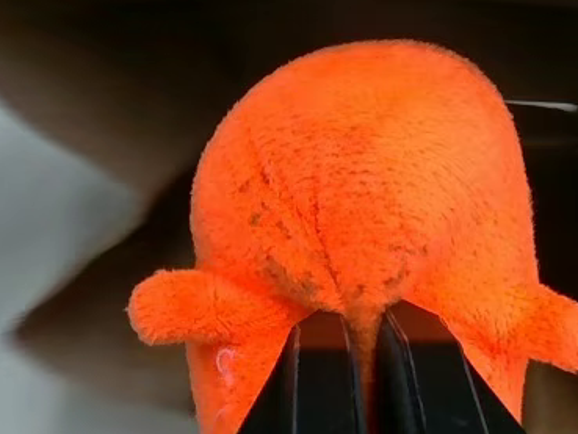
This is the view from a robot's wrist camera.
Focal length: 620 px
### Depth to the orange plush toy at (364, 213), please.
96 mm

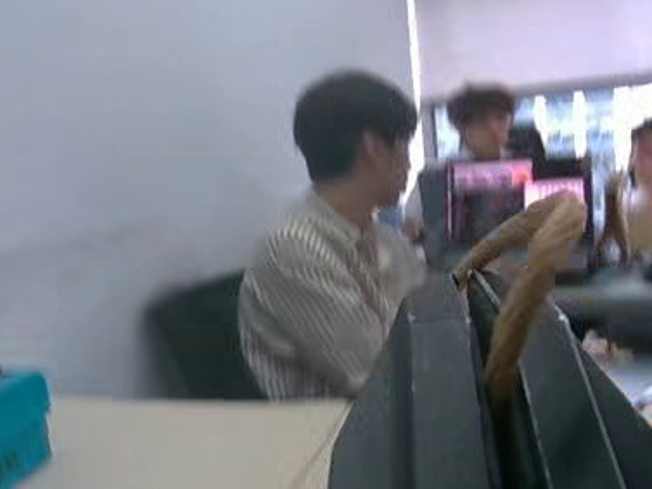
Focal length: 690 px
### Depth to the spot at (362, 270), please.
1018 mm

